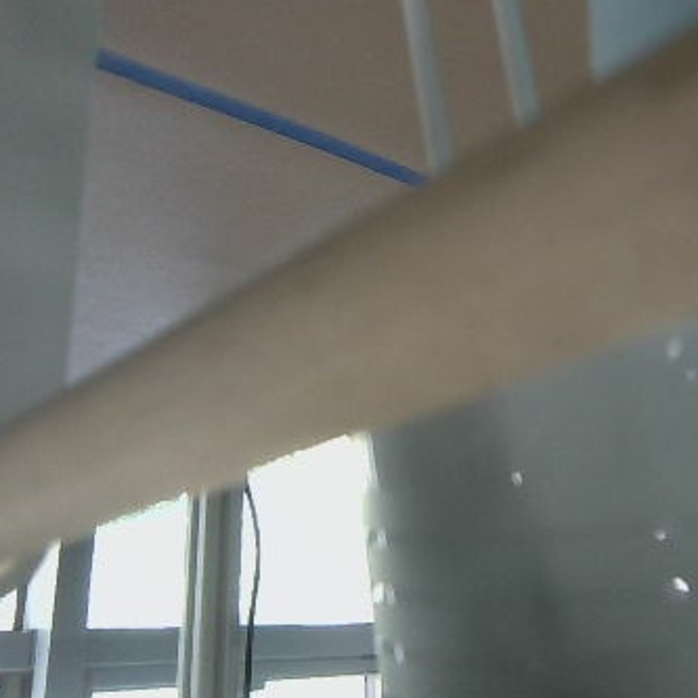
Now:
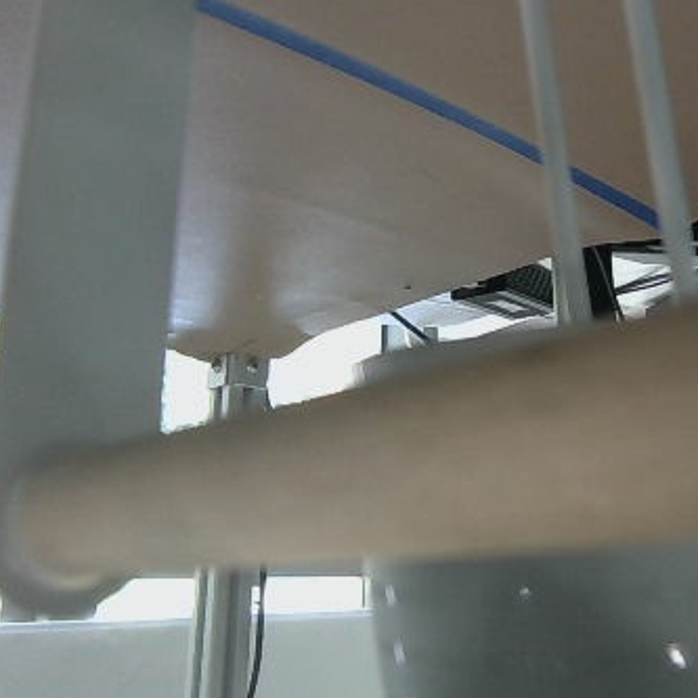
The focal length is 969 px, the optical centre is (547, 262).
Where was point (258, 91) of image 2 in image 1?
[210, 163]
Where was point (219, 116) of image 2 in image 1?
[174, 191]
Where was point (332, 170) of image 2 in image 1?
[290, 240]
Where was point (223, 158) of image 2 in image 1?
[182, 233]
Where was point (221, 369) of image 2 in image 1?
hidden
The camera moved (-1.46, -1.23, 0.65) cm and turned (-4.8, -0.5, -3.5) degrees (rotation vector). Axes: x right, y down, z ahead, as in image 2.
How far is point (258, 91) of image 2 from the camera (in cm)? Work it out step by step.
Same point in image 1: (210, 163)
Lens distortion: small
With the camera's turn undone = (210, 163) rotated by (4.8, 0.5, 3.5) degrees = (224, 60)
Parallax in x = 224 − 258 = -34 px
Pixels from centre = 224 − 547 = -323 px
Depth = (focal length × move right − pixels from centre × move ahead) ÷ parallax = (969 × (-1.46) − (-323) × 0.65) ÷ (-34) = (-1414.74 − (-209.95)) ÷ (-34) = -1204.79 ÷ (-34) = 35.4 cm
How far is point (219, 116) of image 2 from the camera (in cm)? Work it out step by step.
Same point in image 1: (174, 191)
Lens distortion: small
With the camera's turn undone = (174, 191) rotated by (4.8, 0.5, 3.5) degrees = (187, 86)
Parallax in x = 187 − 219 = -32 px
Pixels from centre = 187 − 547 = -360 px
Depth = (focal length × move right − pixels from centre × move ahead) ÷ parallax = (969 × (-1.46) − (-360) × 0.65) ÷ (-32) = (-1414.74 − (-234)) ÷ (-32) = -1180.74 ÷ (-32) = 36.9 cm
